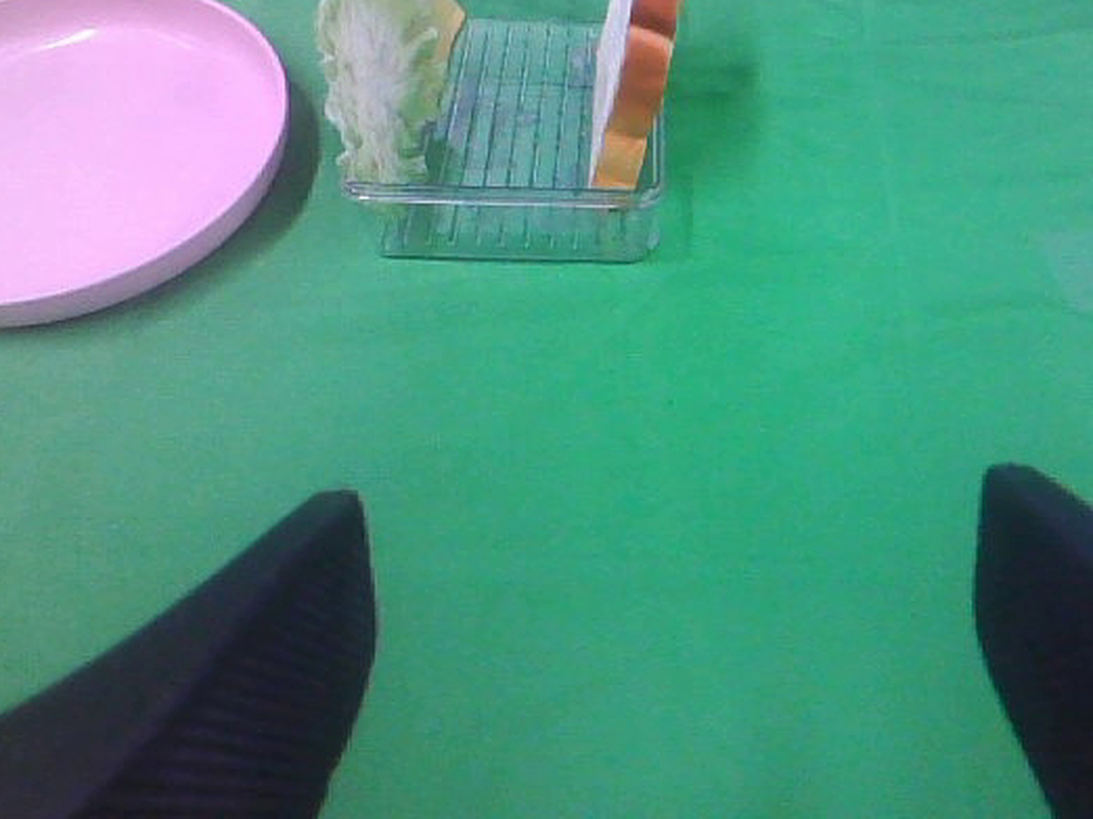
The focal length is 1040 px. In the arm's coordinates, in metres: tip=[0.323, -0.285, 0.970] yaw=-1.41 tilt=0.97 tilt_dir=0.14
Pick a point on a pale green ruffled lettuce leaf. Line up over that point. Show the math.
Pale green ruffled lettuce leaf: at (382, 53)
Going straight down, the gripper lands: below the image
Error right in the image ≈ -0.108 m
Error up in the image ≈ 0.297 m
Image right, in the arm's axes = (cos(yaw), sin(yaw)) = (cos(-1.41), sin(-1.41)) = (0.160, -0.987)
Image up, in the arm's axes = (-sin(yaw), cos(yaw)) = (0.987, 0.160)
Move = error right · image right + error up · image up = -0.108 · (0.160, -0.987) + 0.297 · (0.987, 0.160) = (0.276, 0.154) m
Goal = tip + move = (0.323, -0.285) + (0.276, 0.154) = (0.599, -0.131) m
Distance to move = √(0.276² + 0.154²) = 0.316 m
Already lined up (within 0.02 m)? 0.316 ≥ 0.02, so no
